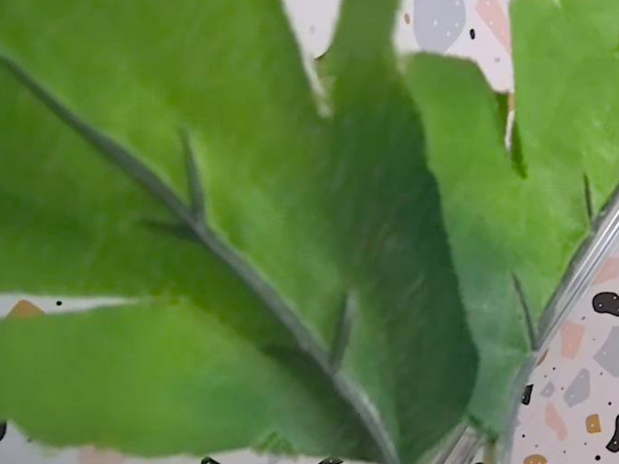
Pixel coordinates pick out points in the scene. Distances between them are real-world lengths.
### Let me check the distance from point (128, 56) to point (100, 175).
0.5 in

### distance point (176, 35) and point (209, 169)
0.5 in

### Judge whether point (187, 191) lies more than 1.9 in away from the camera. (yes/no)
Yes

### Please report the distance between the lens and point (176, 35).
3.0 in

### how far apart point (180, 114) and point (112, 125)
0.3 in

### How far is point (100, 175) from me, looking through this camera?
3.1 in

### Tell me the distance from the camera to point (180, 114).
3.0 in

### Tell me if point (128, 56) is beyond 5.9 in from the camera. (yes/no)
No

